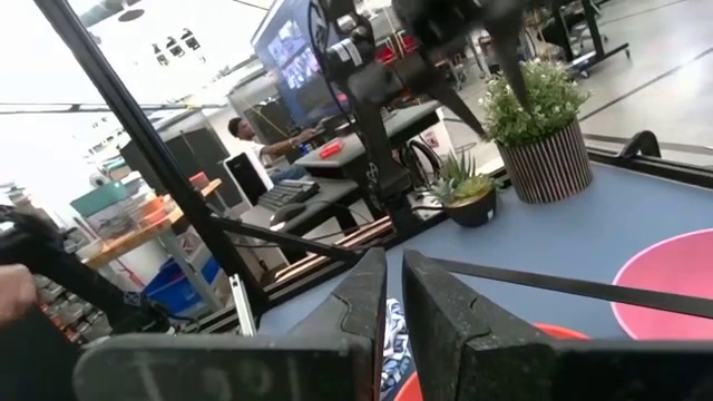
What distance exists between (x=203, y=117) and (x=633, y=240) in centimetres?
440.3

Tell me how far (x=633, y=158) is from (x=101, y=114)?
4169mm

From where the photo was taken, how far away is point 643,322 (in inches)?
11.14

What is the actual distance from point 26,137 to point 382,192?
3.89m

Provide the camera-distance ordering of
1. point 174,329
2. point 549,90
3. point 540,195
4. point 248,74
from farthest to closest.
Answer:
1. point 248,74
2. point 174,329
3. point 540,195
4. point 549,90

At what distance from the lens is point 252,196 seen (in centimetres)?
179.1

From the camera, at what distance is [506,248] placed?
0.57 metres

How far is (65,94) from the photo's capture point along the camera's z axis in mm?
3322

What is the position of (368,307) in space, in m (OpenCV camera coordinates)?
(0.001, 0.020, 0.070)

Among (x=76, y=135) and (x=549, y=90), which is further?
(x=76, y=135)

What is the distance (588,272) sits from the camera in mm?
444

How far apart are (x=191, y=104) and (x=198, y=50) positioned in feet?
1.94

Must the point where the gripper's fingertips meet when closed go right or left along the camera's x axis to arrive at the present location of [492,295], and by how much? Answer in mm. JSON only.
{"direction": "right", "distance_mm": 169}

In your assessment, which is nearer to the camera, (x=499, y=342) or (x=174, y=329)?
(x=499, y=342)

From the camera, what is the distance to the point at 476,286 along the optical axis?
1.717 ft

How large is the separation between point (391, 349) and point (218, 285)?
211.7cm

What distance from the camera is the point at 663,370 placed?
34mm

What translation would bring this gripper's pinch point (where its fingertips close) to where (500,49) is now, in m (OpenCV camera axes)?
(0.105, -0.144, 0.186)

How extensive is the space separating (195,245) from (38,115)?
7.307 ft

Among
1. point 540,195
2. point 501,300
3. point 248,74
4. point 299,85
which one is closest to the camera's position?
point 501,300

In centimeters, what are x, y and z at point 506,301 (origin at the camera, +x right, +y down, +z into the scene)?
(18.9, 12.8, 46.7)

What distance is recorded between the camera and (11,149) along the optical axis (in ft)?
10.06

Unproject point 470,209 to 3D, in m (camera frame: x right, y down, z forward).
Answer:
(0.196, 0.013, 0.643)

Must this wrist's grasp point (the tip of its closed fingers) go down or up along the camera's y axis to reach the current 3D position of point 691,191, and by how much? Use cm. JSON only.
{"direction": "up", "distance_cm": 3.4}

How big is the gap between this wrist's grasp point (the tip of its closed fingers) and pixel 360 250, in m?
0.67

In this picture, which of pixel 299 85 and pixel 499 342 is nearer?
pixel 499 342

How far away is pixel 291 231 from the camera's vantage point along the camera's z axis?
1.04 meters
